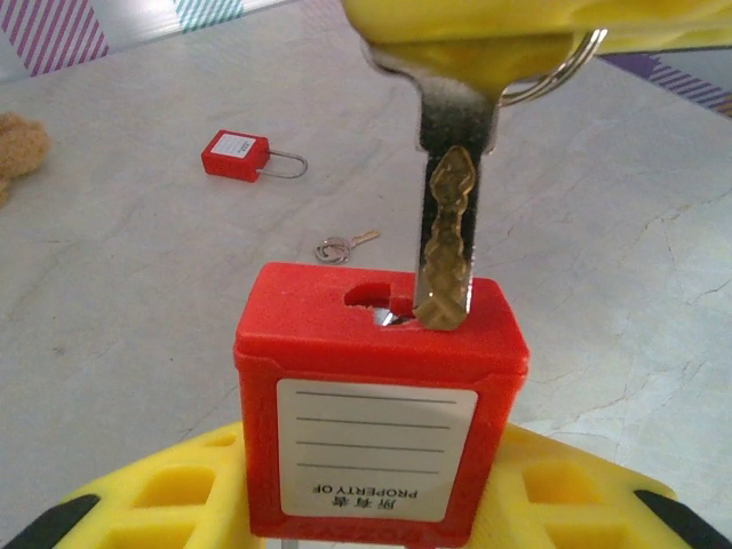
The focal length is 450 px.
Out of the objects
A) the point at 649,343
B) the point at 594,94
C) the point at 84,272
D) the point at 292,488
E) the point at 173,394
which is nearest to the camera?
the point at 292,488

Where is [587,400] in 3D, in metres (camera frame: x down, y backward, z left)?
(0.075, -0.267, -0.136)

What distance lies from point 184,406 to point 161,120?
0.297 m

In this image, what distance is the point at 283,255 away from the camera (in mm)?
330

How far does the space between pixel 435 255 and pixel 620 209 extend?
375 millimetres

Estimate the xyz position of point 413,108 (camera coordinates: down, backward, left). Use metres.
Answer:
(-0.170, -0.453, -0.054)

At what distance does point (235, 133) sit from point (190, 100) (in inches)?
4.19

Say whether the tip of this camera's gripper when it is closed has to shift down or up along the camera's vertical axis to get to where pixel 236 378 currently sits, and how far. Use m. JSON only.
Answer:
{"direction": "down", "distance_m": 0.026}

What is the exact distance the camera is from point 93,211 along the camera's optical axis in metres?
0.353

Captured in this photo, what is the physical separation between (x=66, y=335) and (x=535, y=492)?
305mm

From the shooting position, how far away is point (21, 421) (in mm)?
251

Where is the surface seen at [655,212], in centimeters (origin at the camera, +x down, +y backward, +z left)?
(-5.3, -36.8, -24.5)

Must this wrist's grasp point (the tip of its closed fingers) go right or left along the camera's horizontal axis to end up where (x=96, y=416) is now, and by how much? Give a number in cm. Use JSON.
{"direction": "left", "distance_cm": 15.1}

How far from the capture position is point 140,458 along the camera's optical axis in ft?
0.791

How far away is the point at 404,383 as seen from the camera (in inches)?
2.38

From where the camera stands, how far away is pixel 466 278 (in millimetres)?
61

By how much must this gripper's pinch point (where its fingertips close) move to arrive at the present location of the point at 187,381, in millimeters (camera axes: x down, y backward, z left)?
(28, -176, 104)

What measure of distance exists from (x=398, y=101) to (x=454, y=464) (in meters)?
0.445

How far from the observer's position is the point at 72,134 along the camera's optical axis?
41.4cm

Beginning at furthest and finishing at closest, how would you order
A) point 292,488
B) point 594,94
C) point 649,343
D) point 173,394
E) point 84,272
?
point 594,94 > point 84,272 > point 649,343 > point 173,394 > point 292,488

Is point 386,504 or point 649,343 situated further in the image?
point 649,343

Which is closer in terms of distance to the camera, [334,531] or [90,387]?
[334,531]

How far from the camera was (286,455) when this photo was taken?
67mm

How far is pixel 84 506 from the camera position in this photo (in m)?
0.060

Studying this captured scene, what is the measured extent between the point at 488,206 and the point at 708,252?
169 millimetres

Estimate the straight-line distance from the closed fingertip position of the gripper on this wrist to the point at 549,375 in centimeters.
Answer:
21.9
